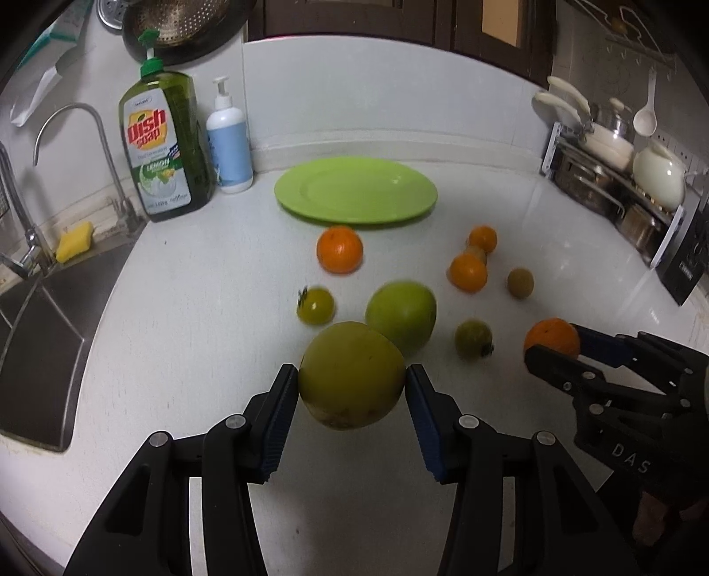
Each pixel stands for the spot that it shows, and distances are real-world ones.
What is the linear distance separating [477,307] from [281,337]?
0.544 feet

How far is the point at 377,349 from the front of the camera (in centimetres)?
11.0

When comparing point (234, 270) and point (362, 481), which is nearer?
point (362, 481)

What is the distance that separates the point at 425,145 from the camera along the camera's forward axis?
0.461 meters

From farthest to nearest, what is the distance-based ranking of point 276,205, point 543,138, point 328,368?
point 543,138 > point 276,205 > point 328,368

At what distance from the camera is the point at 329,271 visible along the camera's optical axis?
24.7 centimetres

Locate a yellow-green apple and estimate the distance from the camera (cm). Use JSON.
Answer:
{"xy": [352, 375], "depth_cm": 10.2}

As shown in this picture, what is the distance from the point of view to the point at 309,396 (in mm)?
106

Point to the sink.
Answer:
(36, 346)

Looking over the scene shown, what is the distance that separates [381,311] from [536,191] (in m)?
0.530

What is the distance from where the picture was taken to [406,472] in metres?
0.133

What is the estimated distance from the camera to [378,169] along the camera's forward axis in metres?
0.400

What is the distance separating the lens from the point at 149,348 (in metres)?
0.182

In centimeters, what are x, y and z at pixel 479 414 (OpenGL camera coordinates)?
(8.6, -7.6, -15.6)

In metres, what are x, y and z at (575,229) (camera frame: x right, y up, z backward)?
(0.406, 0.130, -0.354)

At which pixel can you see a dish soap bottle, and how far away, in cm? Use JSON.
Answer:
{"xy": [164, 142], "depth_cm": 24.3}

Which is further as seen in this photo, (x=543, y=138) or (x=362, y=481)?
(x=543, y=138)

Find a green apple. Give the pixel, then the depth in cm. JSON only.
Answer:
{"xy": [401, 317], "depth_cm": 16.2}

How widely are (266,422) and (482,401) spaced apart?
0.148m

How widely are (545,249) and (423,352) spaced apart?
25.7 centimetres

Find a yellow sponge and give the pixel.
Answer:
[74,242]

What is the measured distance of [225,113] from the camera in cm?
27.9

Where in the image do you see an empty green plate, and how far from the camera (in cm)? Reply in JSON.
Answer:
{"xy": [355, 191], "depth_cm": 35.4}
